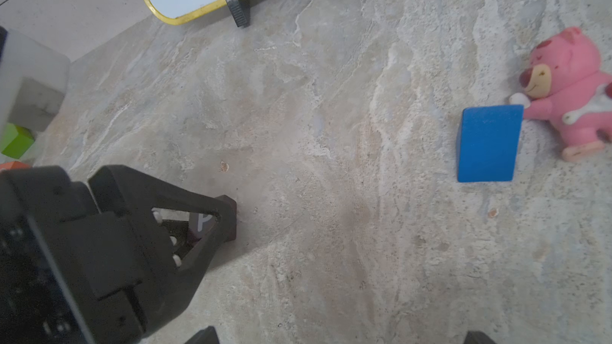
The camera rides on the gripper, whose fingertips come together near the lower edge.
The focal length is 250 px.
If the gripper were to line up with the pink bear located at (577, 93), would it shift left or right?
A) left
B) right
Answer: B)
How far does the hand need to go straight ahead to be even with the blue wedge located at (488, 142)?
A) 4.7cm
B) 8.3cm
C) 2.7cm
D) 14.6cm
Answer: B)
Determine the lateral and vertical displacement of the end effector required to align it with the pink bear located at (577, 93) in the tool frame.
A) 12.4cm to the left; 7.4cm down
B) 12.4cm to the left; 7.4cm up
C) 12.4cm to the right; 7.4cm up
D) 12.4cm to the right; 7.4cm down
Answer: C)
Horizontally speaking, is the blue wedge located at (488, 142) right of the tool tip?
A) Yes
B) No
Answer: A)
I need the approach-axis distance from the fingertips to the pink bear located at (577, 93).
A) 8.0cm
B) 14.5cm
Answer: A)
